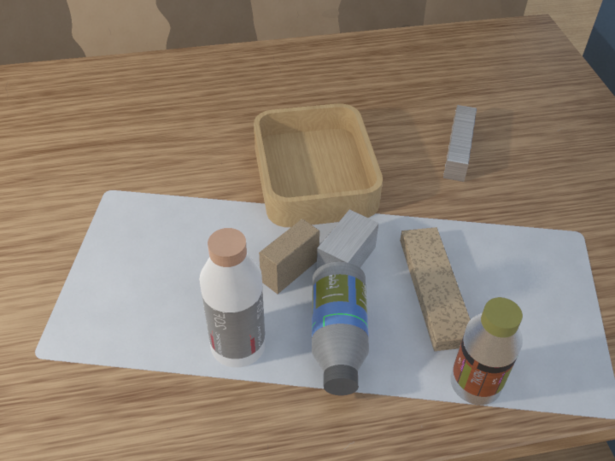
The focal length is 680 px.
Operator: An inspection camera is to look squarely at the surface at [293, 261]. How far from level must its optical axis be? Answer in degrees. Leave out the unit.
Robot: 0
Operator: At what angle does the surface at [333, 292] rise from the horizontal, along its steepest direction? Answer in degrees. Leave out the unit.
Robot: 15
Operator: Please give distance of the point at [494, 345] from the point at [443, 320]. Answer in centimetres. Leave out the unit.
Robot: 10.1
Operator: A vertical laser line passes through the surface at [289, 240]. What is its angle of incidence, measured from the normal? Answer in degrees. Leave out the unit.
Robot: 0
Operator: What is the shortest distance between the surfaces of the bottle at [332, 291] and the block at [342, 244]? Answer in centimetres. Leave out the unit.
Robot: 0.9
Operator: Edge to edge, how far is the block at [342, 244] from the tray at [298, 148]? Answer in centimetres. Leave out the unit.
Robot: 1.9
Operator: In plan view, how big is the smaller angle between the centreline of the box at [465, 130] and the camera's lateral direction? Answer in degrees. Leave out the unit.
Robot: 76
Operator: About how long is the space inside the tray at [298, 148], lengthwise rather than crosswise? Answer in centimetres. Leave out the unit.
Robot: 14.3
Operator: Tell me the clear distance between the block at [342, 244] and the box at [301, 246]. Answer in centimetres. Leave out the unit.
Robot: 0.6
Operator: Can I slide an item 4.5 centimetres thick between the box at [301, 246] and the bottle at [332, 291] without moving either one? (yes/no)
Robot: No
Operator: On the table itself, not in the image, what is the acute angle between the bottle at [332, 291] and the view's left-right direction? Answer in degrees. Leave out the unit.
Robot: 89
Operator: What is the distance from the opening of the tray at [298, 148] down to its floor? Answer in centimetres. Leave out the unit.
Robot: 3.4
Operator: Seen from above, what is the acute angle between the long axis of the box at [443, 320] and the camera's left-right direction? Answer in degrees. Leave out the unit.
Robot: 82
